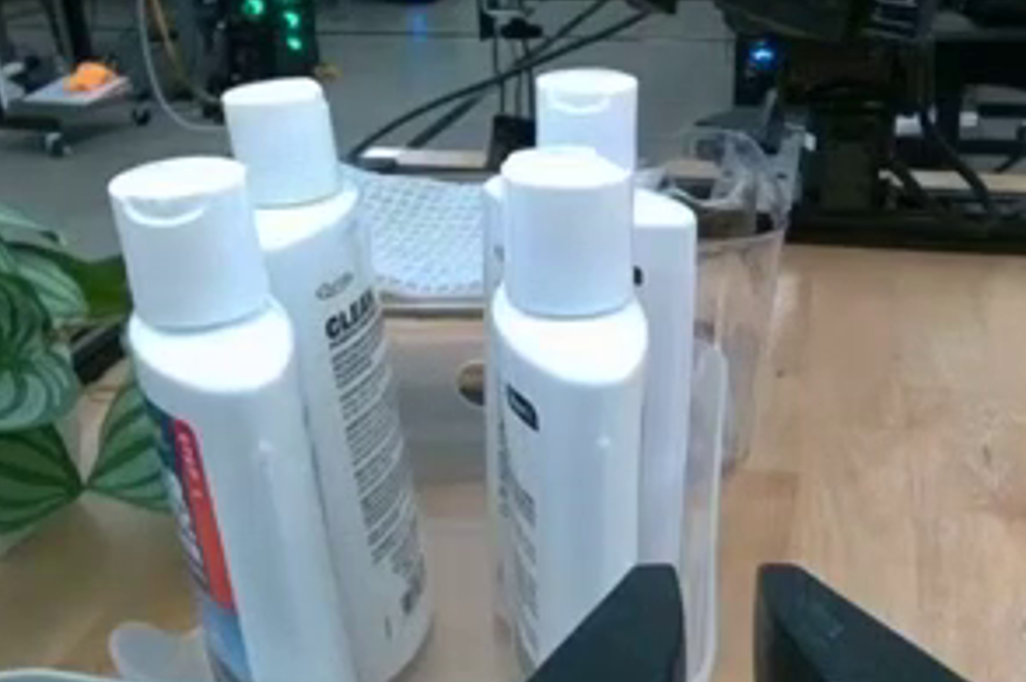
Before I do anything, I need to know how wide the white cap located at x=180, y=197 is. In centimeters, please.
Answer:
2.6 centimetres.
